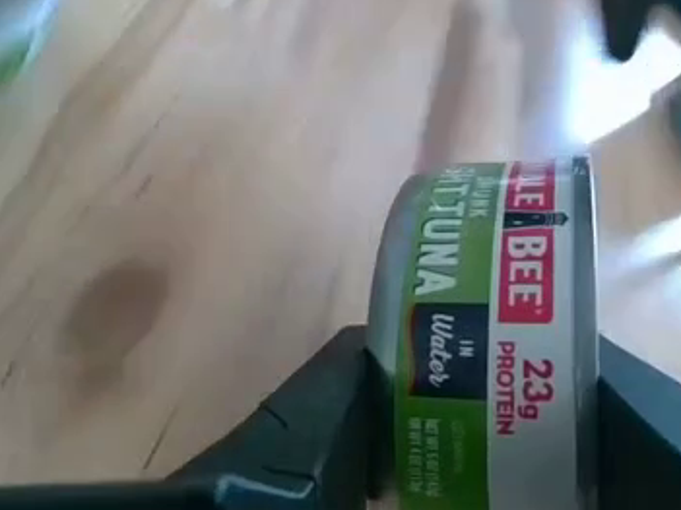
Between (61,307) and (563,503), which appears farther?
(61,307)

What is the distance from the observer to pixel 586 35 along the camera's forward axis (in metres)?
0.363

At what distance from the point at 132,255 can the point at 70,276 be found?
0.047ft

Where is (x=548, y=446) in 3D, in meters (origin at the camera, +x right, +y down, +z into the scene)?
(0.028, 0.025, 0.081)

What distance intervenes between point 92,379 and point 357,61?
145 mm

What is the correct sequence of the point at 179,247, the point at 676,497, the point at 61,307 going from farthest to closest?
the point at 179,247
the point at 61,307
the point at 676,497

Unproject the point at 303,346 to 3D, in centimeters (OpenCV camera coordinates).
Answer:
(-0.9, 2.3, 16.6)

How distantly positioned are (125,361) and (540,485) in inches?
3.65

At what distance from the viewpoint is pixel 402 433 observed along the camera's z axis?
0.089 metres

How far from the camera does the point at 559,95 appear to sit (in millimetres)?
308

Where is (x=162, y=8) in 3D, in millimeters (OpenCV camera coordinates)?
(-51, -71, 186)

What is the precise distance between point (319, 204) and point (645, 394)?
127mm

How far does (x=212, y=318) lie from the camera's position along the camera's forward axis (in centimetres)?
15.5

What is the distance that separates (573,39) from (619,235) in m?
0.133

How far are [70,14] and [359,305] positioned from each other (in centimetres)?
10.7

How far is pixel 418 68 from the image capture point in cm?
24.6

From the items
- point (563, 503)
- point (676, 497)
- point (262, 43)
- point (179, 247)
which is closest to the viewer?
point (676, 497)

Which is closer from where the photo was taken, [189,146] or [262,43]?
[189,146]

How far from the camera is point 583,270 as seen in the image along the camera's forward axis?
8.6cm

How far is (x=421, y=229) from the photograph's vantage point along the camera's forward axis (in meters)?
0.098

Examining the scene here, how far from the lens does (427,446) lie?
0.087m

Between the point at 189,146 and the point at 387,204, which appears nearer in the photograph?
the point at 189,146

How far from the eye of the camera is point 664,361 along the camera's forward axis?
26.1 cm
